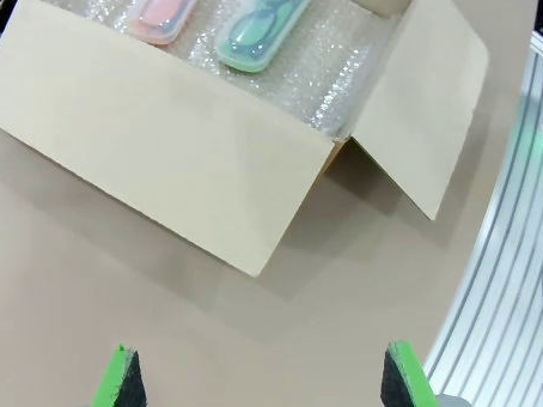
Prompt: Please estimate how far the table located at (77, 289) lies from the point at (270, 68). Use millimeters.
Response: About 302 mm

Prompt: What is the Euclidean distance between the point at (483, 95) and the point at (371, 172)? Use millimeters.
Response: About 209 mm

Prompt: Answer this for the image: the point at (242, 1) closer to the camera than the table located at (77, 289)?
Response: No

Prompt: Range to the point at (371, 172)? Use millimeters.
Response: About 449 mm

Prompt: Work out how much farther the point at (486, 344) lies from the camera than the point at (191, 141) does. Use millimeters.
Response: About 213 mm

Prompt: The point at (203, 380) is how far from the camera? Use millimeters.
Response: About 372 mm

